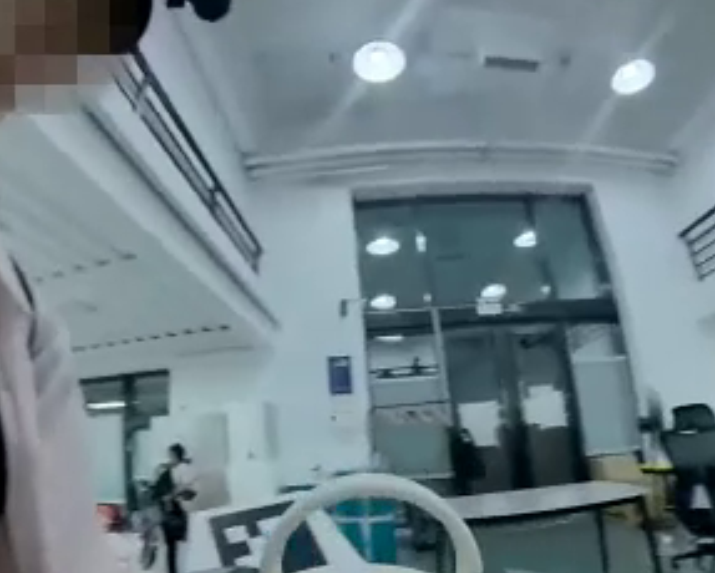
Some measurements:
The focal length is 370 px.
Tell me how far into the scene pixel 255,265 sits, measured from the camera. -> 4.62 m
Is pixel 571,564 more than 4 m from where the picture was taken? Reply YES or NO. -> NO
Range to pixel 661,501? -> 2.85 m
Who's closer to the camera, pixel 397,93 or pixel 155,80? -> Pixel 155,80
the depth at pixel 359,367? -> 4.30 m
